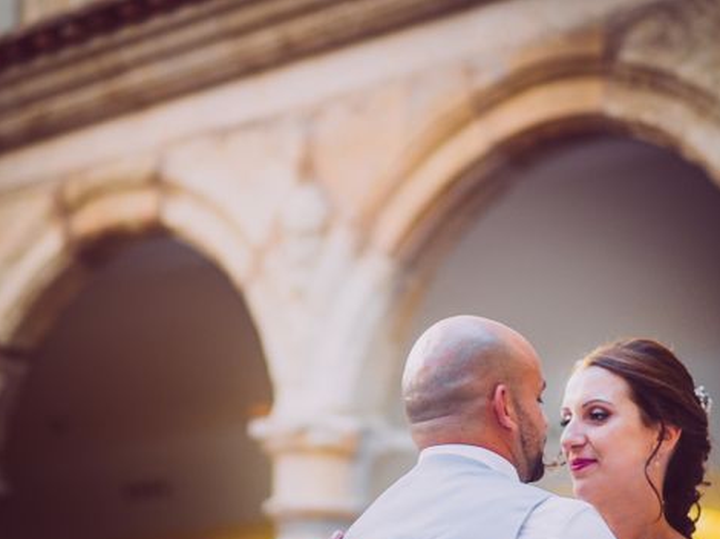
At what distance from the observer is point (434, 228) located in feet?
17.7

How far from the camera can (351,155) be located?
220 inches

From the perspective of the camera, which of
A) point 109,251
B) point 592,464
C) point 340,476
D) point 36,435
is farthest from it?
point 36,435

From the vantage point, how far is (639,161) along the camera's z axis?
644 cm

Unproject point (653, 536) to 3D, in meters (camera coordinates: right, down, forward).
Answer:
(0.46, 0.42, 2.48)

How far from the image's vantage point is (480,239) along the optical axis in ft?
22.8

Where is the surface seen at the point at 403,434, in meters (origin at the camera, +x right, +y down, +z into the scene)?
(0.15, 0.57, 5.39)

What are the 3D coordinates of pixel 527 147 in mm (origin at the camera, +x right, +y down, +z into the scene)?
(558, -405, 5224)

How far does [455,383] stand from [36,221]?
4810 mm

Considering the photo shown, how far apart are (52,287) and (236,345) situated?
2274mm

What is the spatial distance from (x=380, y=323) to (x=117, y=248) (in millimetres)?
1460

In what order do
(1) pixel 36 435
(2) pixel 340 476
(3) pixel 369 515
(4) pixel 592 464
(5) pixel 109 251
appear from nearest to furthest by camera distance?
(3) pixel 369 515
(4) pixel 592 464
(2) pixel 340 476
(5) pixel 109 251
(1) pixel 36 435

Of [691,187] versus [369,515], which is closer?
[369,515]

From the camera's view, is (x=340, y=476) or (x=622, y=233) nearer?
(x=340, y=476)

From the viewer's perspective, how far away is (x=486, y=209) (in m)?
5.43

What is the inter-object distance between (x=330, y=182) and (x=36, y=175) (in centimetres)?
156

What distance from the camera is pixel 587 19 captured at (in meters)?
5.07

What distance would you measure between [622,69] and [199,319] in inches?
151

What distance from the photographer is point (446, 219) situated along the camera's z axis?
5.39 metres

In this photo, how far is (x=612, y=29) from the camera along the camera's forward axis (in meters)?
4.99

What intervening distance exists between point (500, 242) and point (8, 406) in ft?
7.42

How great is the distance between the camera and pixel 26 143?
666 cm

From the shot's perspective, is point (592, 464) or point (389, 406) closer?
point (592, 464)
